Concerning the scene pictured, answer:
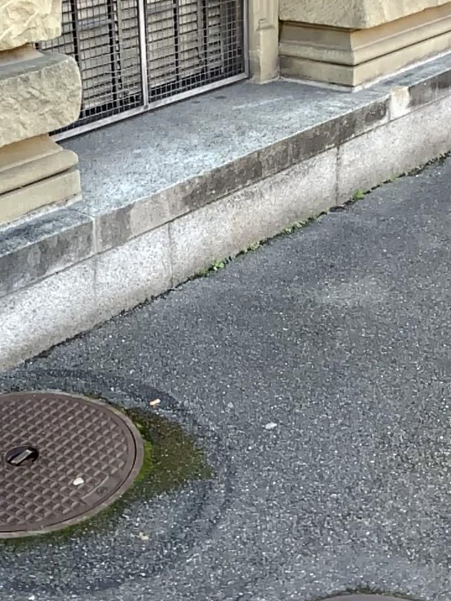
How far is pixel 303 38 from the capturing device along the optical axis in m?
4.56

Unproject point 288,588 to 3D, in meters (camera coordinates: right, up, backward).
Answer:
(0.14, -0.63, -2.34)

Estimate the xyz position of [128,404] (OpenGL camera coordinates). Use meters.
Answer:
(-0.28, -0.30, -3.01)

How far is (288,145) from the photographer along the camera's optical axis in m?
4.10

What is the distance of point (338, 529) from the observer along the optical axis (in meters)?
2.53

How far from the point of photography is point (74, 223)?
128 inches

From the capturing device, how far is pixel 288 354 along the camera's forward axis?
3.28 meters

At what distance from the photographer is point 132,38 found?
4241 mm

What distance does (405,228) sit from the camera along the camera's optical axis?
422cm

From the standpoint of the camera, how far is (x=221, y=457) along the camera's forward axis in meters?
2.78

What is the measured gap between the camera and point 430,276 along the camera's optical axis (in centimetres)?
380

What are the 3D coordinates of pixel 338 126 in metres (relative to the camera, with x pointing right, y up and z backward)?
(0.47, 0.73, -4.29)
